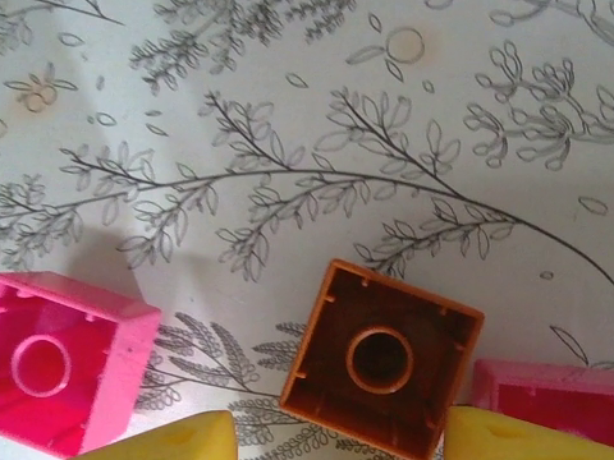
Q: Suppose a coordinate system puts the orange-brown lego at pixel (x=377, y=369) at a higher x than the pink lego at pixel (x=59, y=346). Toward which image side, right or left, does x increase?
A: Right
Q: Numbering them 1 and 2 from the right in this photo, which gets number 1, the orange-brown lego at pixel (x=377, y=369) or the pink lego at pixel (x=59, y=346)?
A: The orange-brown lego
